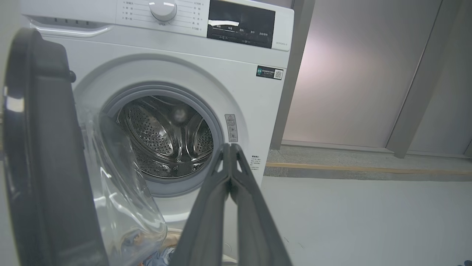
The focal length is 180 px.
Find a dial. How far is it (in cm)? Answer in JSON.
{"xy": [162, 9], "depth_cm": 36.5}
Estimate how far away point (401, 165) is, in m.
1.588
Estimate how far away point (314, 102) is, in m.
1.599
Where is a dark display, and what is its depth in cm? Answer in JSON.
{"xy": [241, 24], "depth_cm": 40.4}
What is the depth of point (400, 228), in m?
0.983
